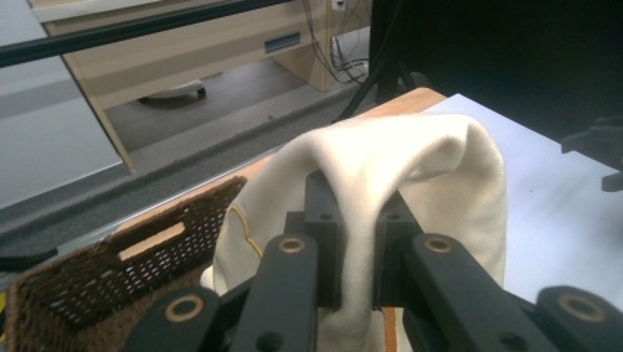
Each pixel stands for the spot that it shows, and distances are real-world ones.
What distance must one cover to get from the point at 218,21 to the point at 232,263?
143.8cm

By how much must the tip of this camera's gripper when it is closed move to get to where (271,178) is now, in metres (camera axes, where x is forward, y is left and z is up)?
(0.019, 0.027, 0.005)

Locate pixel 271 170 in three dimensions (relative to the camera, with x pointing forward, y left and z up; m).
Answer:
(0.130, 0.016, 0.002)

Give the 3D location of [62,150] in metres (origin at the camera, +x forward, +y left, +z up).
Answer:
(1.223, 0.962, 0.097)

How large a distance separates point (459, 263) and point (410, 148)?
0.117 ft

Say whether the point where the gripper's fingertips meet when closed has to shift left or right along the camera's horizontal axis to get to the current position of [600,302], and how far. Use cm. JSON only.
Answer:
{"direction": "right", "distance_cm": 4.1}

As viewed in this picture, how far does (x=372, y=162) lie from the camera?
0.090 meters

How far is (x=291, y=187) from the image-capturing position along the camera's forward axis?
0.123 metres

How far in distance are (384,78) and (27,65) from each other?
1553 mm

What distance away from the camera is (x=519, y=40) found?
1.160 m

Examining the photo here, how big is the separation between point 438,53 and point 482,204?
66.50 inches

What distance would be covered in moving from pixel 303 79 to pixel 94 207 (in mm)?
1400

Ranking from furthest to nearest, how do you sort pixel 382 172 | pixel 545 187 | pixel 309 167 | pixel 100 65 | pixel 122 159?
pixel 122 159, pixel 100 65, pixel 545 187, pixel 309 167, pixel 382 172

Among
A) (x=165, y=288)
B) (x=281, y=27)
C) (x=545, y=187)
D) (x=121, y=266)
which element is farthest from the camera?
(x=281, y=27)

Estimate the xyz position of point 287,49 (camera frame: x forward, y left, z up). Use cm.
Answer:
(166.7, 12.2, 66.4)

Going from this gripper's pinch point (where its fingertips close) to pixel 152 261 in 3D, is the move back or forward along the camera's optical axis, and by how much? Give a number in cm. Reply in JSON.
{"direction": "forward", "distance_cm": 29.2}

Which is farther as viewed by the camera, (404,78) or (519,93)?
(404,78)

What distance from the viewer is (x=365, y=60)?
2.050 m

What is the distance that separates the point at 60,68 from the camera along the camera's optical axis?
108.3 cm

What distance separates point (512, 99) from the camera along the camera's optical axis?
1278 mm

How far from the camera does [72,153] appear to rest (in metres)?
1.250

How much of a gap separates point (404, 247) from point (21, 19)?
1370mm

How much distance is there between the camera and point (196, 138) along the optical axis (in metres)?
1.645

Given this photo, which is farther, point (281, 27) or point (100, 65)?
point (281, 27)

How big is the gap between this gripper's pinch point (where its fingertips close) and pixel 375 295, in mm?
39

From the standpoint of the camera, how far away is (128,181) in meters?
1.388
